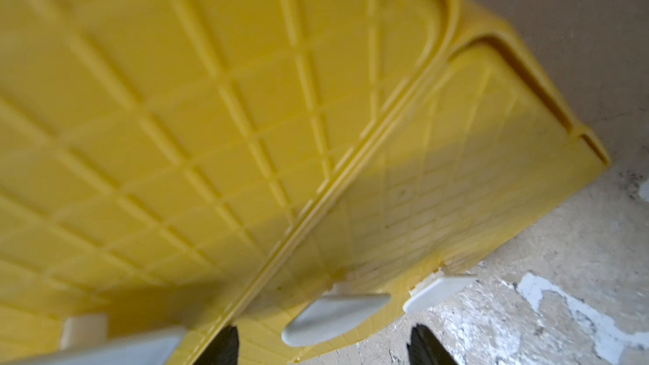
What vertical correction in the tool frame aligns the tool tip with the drawer near 175,93?
A. up 7.9 cm
B. down 7.9 cm
A
Measure the sideways offset of the drawer near 175,93 from the jaws. Report lengths in centimetres.
left 1.9 cm
Tell me the distance from the viewpoint to the drawer near 175,93.
A. 6.3 cm
B. 10.4 cm
C. 2.3 cm
D. 3.8 cm
D
